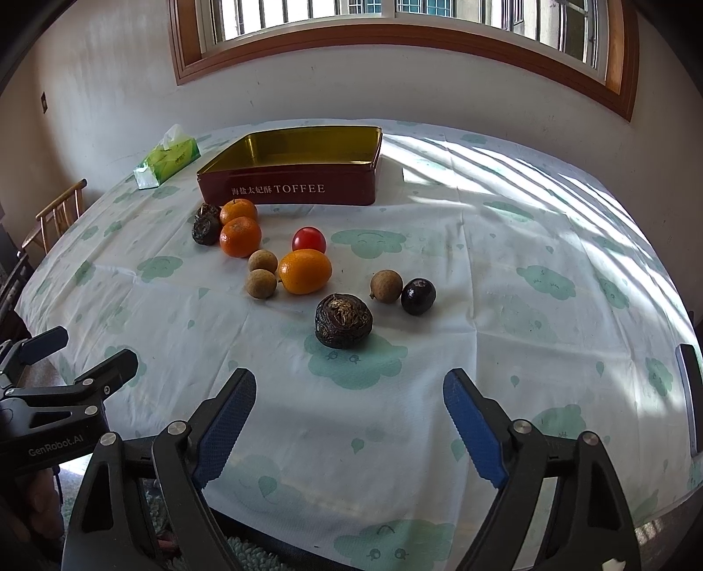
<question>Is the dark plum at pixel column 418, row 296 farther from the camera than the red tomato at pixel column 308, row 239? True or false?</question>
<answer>False</answer>
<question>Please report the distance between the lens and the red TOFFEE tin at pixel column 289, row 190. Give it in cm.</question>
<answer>29.4 cm</answer>
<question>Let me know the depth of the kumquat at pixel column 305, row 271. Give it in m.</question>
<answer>0.196 m</answer>
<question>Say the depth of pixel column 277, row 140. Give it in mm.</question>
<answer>403 mm</answer>
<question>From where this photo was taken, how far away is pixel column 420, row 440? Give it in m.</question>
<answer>0.141 m</answer>
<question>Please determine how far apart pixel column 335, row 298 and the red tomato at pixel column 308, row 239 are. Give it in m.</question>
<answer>0.069 m</answer>
